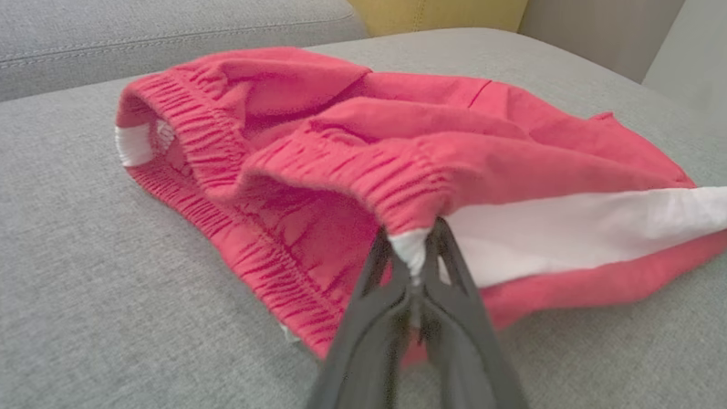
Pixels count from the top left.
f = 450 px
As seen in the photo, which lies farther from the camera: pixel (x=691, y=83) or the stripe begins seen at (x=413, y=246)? Pixel (x=691, y=83) sits farther back.
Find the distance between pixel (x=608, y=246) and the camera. Its depth is about 16.6 cm.
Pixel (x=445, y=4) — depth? Looks like 62.4 cm.
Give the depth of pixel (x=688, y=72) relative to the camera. Pixel (x=688, y=72) sits about 83.1 cm away.
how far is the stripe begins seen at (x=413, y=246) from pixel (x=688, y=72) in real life About 103.1 cm, straight-line.
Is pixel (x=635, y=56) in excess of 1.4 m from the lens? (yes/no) no
